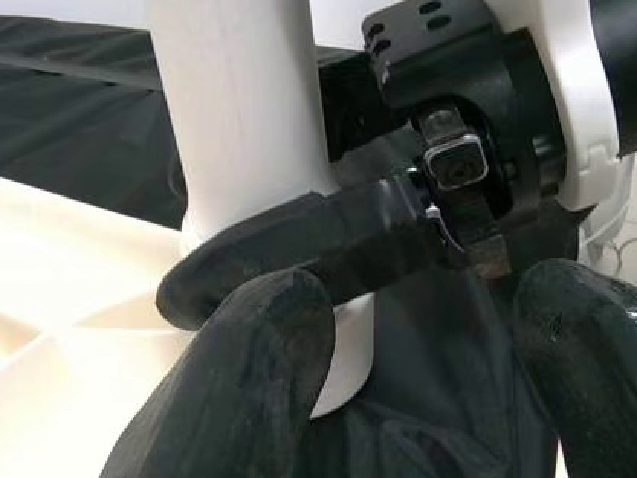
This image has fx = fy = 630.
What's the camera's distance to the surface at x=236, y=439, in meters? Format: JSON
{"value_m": 0.061}

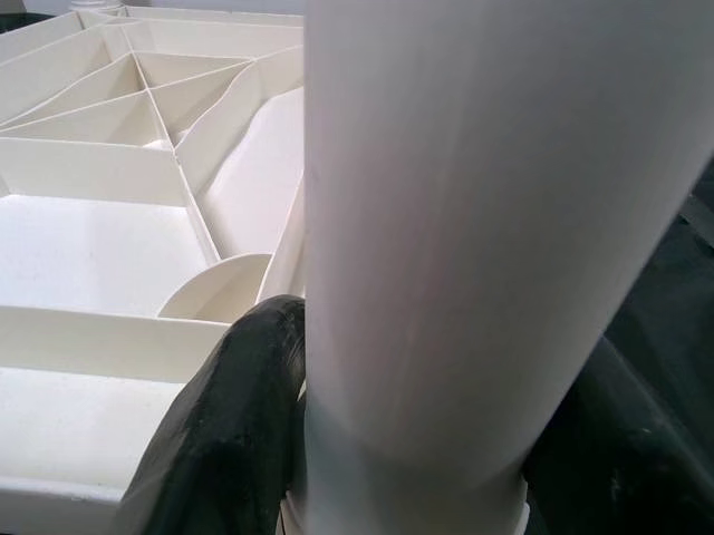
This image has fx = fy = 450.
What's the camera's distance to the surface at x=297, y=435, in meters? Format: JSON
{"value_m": 0.070}

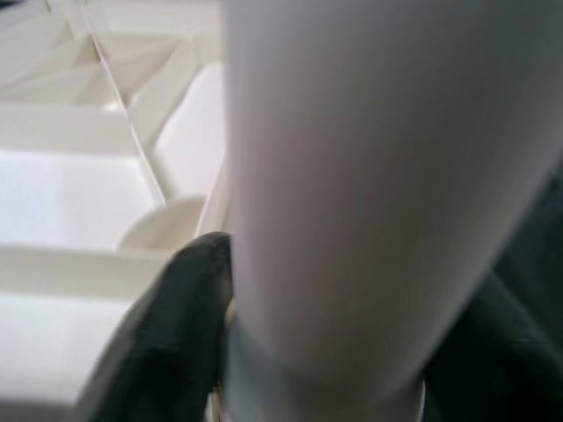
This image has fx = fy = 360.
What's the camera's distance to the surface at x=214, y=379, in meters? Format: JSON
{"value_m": 0.066}

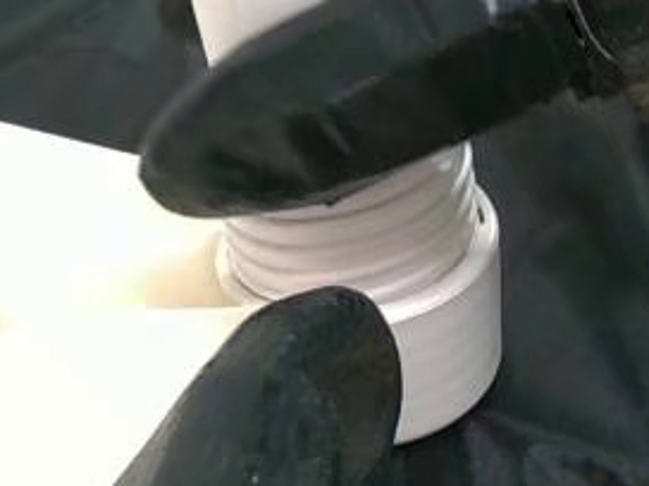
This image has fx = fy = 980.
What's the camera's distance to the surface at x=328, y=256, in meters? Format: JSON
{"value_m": 0.175}

